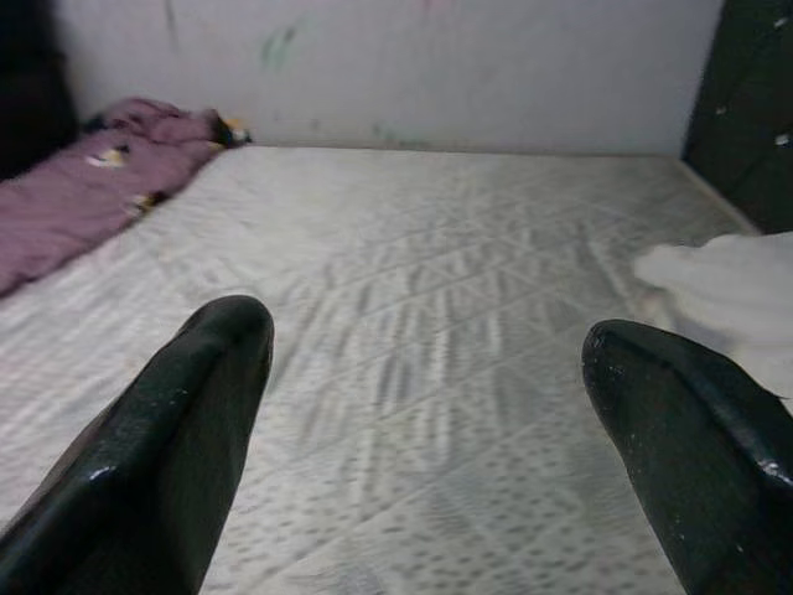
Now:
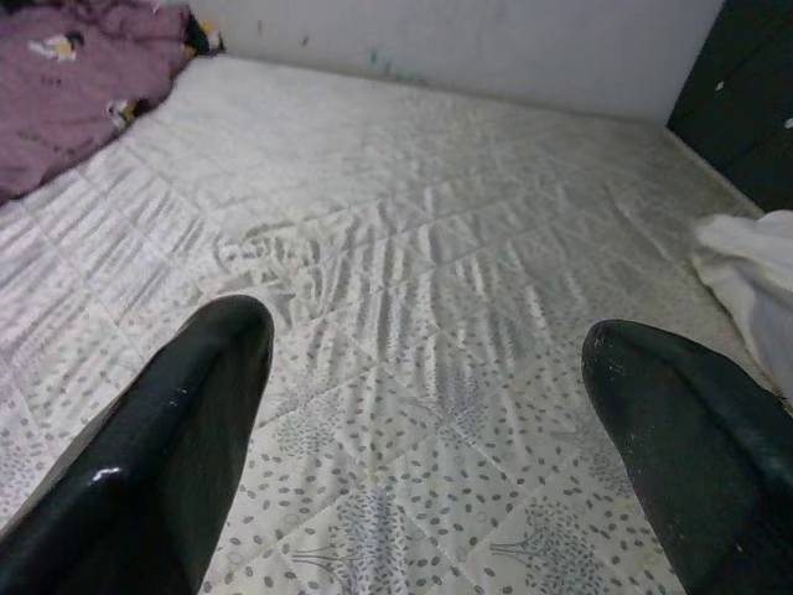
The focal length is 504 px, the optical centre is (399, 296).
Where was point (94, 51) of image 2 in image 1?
[135, 157]
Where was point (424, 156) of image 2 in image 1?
[394, 215]
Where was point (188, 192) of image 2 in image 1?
[167, 266]
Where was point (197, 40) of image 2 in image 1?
[225, 136]
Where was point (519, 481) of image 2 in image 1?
[346, 517]
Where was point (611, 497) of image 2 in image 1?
[435, 536]
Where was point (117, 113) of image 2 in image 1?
[132, 205]
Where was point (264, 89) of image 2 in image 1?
[272, 170]
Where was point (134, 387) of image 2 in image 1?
on the gripper
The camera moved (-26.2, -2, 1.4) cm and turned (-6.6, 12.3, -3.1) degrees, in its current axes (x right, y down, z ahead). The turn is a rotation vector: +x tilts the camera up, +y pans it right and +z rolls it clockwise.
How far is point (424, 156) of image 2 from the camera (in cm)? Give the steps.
In image 1: (394, 215)
Lens distortion: small
Corrected for the turn = (394, 215) rotated by (6.6, -12.3, 3.1) degrees = (289, 148)
Shift in x = 289 - 424 = -135 px
Pixels from centre = 289 - 399 = -110 px
Depth = (focal length * move right - pixels from centre * move ahead) / shift = (504 * (-26.2) - (-110) * 1.4) / (-135) = (-13204.8 - (-154)) / (-135) = -13050.8 / (-135) = 96.7 cm
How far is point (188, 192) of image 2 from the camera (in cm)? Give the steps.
In image 1: (167, 266)
Lens distortion: small
Corrected for the turn = (167, 266) rotated by (6.6, -12.3, 3.1) degrees = (18, 181)
Shift in x = 18 - 188 = -170 px
Pixels from centre = 18 - 399 = -381 px
Depth = (focal length * move right - pixels from centre * move ahead) / shift = (504 * (-26.2) - (-381) * 1.4) / (-170) = (-13204.8 - (-533.4)) / (-170) = -12671.4 / (-170) = 74.5 cm
